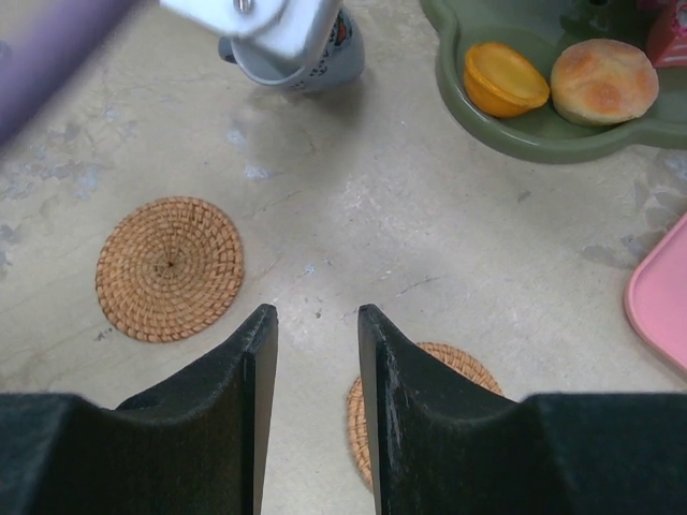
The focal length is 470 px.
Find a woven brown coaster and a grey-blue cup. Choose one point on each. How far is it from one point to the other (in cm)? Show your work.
Woven brown coaster: pixel (170, 273), depth ≈ 32.6 cm
Grey-blue cup: pixel (337, 69), depth ≈ 30.7 cm
Offset in the image plane ≈ 17.8 cm
Depth offset = 32.6 − 30.7 = 1.9 cm
Straight-line distance = √(offset in the image plane² + depth offset²) = √(17.8² + 1.9²) = 17.9 cm
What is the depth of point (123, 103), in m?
0.38
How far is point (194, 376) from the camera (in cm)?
9.1
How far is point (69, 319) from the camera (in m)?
0.33
